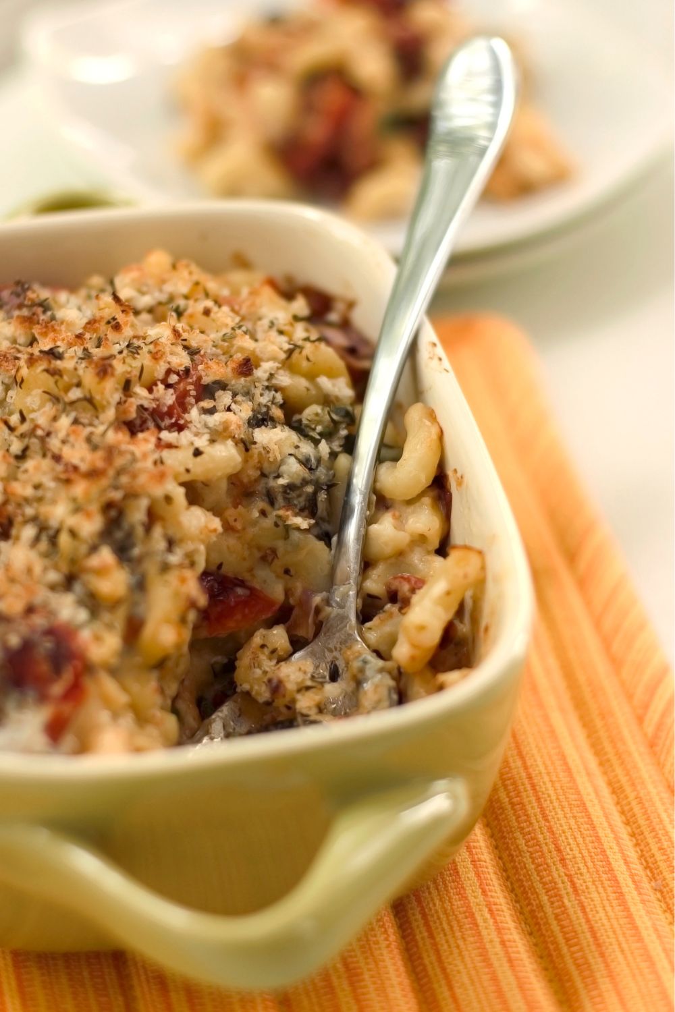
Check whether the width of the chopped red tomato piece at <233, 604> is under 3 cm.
yes
